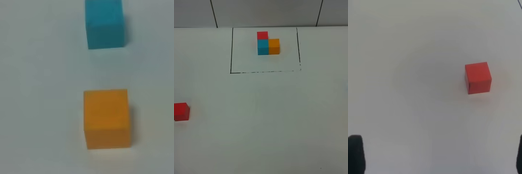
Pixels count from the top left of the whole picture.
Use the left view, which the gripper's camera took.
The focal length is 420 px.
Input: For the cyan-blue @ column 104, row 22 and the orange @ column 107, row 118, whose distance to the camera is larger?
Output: It's the cyan-blue.
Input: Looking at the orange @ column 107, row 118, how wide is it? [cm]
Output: My estimate is 4.1 cm.
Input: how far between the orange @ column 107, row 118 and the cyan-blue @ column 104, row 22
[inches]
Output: Approximately 4.5 in.
